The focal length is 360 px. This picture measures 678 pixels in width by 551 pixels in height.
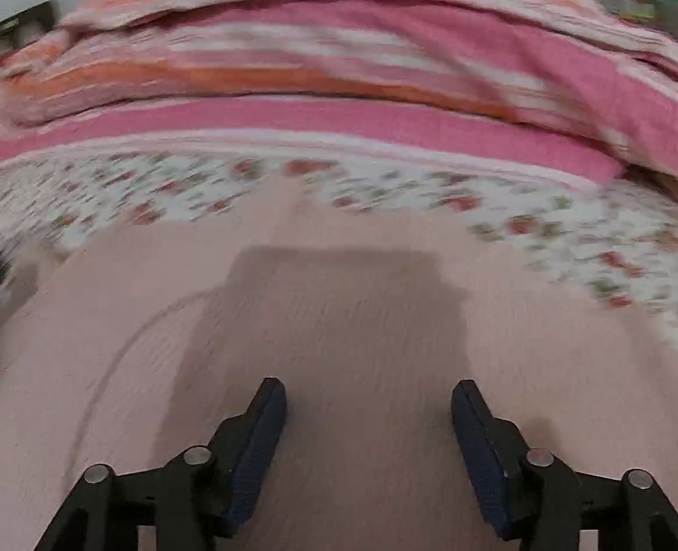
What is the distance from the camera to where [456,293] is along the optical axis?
7.03 inches

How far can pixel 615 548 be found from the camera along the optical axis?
0.146ft

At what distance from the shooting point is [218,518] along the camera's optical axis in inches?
2.50

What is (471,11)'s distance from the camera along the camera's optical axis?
9.44 inches

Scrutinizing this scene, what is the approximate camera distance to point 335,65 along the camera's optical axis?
0.31m

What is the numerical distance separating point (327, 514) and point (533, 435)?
0.09 m

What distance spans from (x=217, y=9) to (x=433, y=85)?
25.1 centimetres

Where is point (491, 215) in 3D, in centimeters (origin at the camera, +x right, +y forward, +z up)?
(10.7, 23.6, 4.3)

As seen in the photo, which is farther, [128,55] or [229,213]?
[128,55]

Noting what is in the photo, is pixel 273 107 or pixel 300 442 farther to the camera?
pixel 273 107

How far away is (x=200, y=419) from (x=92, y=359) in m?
0.07

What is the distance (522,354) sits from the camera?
0.489 feet

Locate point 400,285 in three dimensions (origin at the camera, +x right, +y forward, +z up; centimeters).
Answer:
(3.2, 18.4, -0.5)

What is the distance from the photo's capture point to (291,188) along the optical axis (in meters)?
0.27

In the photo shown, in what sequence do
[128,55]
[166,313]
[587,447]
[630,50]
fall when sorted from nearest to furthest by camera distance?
[587,447], [166,313], [630,50], [128,55]

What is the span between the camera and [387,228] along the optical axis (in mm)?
221

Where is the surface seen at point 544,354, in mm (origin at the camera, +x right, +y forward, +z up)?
(97, 148, -37)

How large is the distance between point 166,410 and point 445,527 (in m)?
0.12

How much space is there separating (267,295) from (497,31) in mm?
287

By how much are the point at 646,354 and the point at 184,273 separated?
0.874 ft

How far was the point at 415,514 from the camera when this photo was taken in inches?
3.93

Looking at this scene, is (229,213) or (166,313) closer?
(166,313)

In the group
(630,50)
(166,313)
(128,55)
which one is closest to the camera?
(166,313)
